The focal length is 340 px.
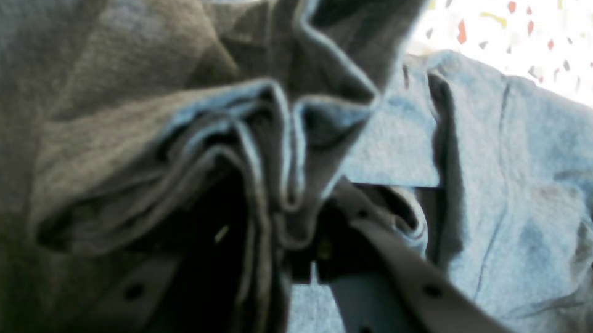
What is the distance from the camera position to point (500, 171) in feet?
0.65

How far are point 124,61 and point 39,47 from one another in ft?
0.10

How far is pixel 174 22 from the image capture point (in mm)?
119

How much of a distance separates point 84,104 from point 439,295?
0.12 metres

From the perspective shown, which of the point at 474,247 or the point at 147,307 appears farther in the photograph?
the point at 474,247

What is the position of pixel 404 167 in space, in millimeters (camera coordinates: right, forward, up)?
(54, 171, -1)

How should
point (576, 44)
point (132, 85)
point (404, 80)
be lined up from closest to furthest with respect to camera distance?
point (132, 85), point (404, 80), point (576, 44)

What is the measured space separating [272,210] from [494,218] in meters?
0.16

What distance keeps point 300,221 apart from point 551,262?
0.21 m

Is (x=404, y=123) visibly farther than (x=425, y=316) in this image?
Yes

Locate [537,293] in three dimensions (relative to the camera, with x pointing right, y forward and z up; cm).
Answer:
(15.6, 21.6, -8.2)

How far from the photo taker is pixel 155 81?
4.57 inches

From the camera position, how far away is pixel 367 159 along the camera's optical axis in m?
0.16

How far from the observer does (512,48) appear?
10.14 inches

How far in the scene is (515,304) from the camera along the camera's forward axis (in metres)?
0.21

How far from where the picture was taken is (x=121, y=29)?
0.12 m

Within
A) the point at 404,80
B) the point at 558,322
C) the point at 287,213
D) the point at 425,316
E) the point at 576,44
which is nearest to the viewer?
the point at 425,316

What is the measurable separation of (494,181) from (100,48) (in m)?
0.20

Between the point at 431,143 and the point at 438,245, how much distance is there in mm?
58

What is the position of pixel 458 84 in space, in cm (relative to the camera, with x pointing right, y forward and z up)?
(8.9, 18.9, 4.5)

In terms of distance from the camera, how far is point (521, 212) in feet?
0.67

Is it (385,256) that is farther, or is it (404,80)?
(404,80)

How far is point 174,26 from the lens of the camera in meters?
0.12
